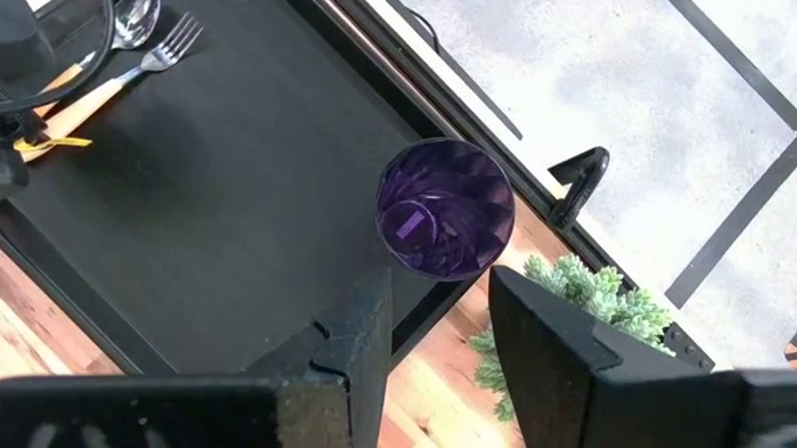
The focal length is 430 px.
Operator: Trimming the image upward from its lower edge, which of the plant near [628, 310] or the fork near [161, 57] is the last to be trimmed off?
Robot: the fork
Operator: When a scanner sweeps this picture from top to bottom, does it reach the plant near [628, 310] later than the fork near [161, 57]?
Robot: yes
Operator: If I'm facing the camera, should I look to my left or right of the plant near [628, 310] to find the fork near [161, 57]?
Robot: right
